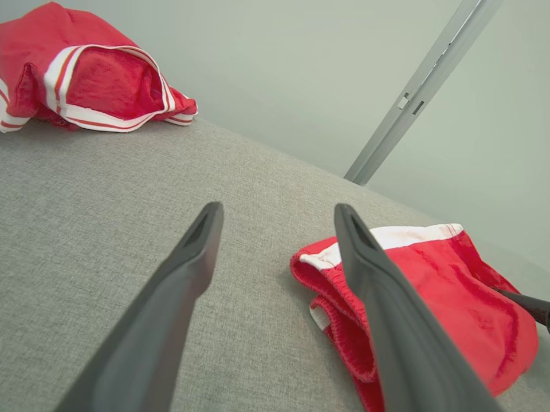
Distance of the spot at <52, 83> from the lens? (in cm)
approx. 19.4 cm
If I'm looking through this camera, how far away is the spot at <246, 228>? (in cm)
approx. 26.0 cm
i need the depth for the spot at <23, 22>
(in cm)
approx. 22.2 cm
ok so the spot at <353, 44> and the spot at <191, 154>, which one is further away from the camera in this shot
the spot at <353, 44>
